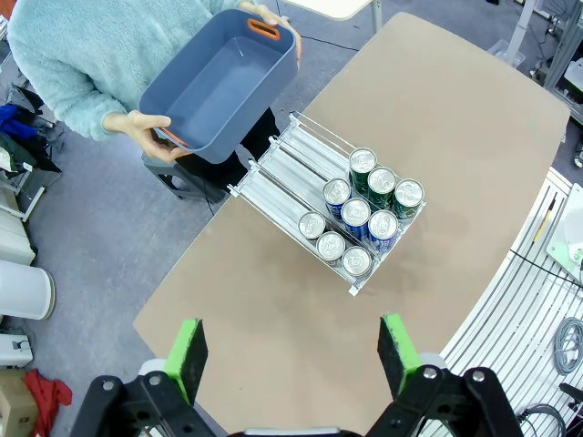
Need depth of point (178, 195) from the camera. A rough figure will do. 181 cm
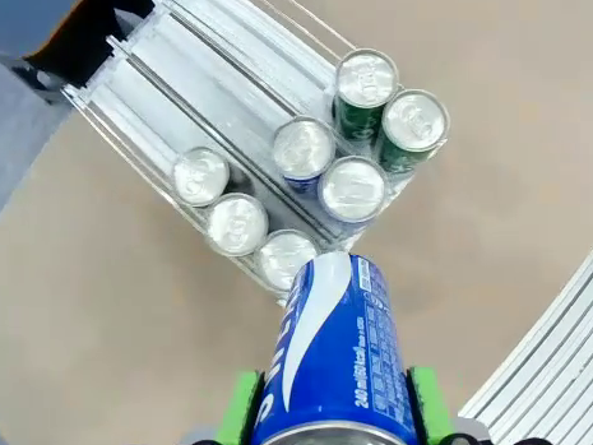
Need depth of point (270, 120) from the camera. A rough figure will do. 50 cm
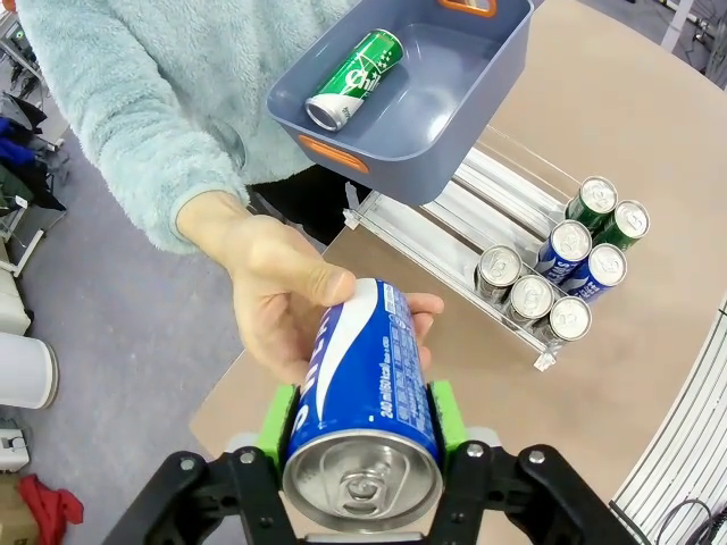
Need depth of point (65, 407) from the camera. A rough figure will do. 165 cm
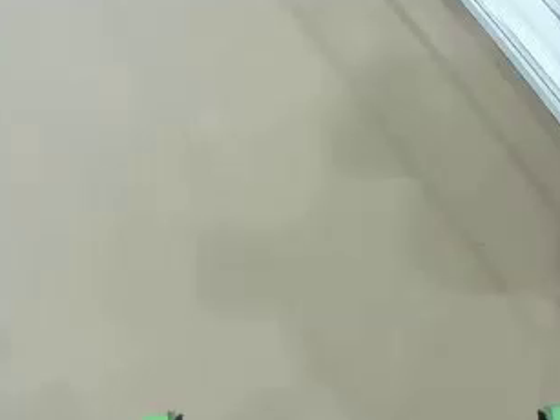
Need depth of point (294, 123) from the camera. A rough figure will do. 28 cm
